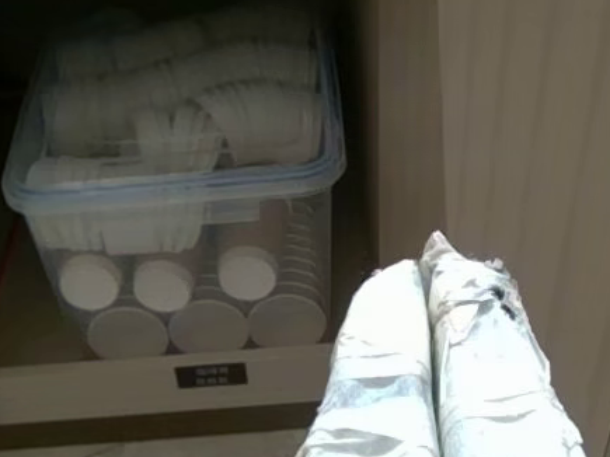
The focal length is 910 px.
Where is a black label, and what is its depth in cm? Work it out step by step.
Position in the image: (197, 376)
Endpoints: (177, 377), (246, 373)
Span in the image = sqrt((246 - 177)^2 + (377 - 373)^2) = 69 px
Physical span: about 6.8 cm
Depth = focal length * physical span / span in the image = 910 * 6.8 / 69 = 89.7 cm
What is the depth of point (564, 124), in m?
0.33
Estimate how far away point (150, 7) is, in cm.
105.4
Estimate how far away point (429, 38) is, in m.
0.52
